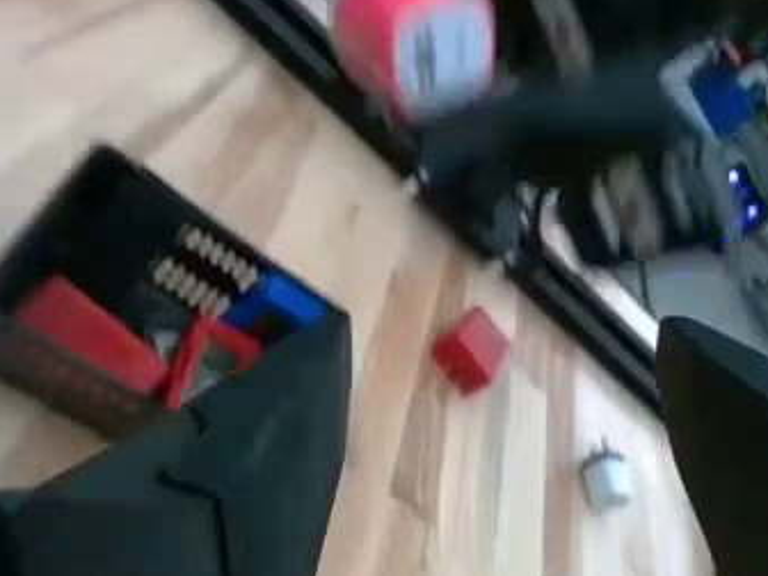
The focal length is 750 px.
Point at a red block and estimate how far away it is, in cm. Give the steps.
Location: (469, 350)
Edge pixels: (453, 330), (495, 375)
Size in the image = sqrt((495 - 453)^2 + (375 - 330)^2) = 62 px
Real size ≈ 4.4 cm
Depth = focal length * real size / size in the image = 750 * 4.4 / 62 = 53.2 cm
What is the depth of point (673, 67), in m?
0.22
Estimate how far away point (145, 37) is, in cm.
49.9
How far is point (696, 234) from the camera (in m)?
0.23
